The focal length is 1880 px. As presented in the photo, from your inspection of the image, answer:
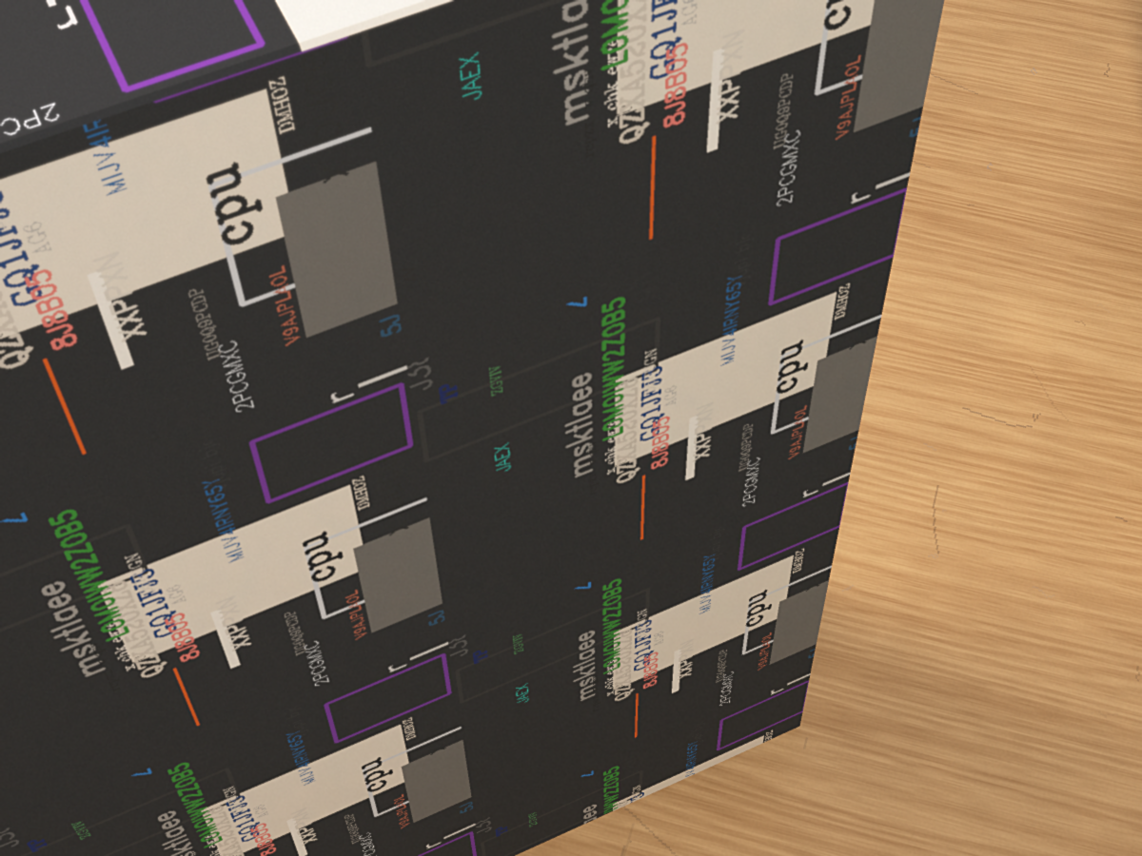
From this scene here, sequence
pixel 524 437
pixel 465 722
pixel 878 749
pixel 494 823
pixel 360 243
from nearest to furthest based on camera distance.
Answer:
pixel 360 243
pixel 524 437
pixel 465 722
pixel 494 823
pixel 878 749

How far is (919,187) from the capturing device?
619mm

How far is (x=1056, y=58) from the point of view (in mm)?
651

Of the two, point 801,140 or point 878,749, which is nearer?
point 801,140

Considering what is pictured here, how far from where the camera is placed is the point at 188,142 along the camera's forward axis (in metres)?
0.245

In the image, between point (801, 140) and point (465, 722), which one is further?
point (465, 722)

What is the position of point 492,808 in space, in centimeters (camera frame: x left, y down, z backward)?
(1.9, 9.3, -46.0)

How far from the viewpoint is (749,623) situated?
0.443 m

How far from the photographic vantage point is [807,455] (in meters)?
0.390

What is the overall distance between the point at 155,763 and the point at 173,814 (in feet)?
0.081

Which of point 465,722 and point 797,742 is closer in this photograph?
point 465,722

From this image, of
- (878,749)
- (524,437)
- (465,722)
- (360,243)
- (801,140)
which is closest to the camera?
(360,243)

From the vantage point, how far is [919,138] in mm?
631

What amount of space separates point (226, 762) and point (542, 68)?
0.588ft

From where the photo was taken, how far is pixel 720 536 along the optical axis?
40.1 centimetres

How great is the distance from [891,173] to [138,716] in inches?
6.69

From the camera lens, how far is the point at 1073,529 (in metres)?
0.545

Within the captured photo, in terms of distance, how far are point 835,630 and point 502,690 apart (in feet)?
0.481

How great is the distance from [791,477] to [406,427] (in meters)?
0.107

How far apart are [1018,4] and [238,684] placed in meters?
0.428

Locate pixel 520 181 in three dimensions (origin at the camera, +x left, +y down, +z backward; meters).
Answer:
(0.008, -0.037, -0.280)

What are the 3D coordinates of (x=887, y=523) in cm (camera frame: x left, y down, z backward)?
(-9.2, 2.8, -54.7)

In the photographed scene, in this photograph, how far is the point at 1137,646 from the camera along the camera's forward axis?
1.717 feet
